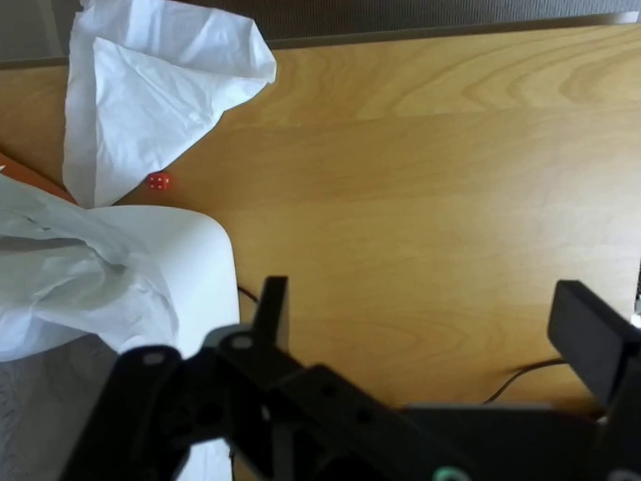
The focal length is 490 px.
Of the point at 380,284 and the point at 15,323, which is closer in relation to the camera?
the point at 15,323

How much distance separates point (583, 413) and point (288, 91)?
0.476 meters

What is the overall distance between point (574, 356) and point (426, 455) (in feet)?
0.304

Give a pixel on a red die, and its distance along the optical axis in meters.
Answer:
(159, 180), 0.477 meters

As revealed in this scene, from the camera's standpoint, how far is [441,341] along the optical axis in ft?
1.723

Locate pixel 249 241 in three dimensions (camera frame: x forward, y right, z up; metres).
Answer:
(0.496, -0.072, -0.001)

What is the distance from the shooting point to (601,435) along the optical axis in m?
0.077

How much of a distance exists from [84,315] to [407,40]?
14.19 inches

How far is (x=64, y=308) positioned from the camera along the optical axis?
0.189m

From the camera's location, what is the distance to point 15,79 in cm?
46.4

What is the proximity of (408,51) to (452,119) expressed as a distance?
0.242ft

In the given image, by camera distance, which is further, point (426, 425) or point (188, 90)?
point (188, 90)

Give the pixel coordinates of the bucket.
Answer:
(193, 250)

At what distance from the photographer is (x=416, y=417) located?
9.0 centimetres

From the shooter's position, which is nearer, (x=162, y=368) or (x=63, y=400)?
(x=162, y=368)

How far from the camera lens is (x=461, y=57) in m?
0.435

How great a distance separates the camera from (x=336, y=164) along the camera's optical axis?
0.469 m

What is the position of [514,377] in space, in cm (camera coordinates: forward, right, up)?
(53.5, 21.3, -15.1)

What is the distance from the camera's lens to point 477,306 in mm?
510
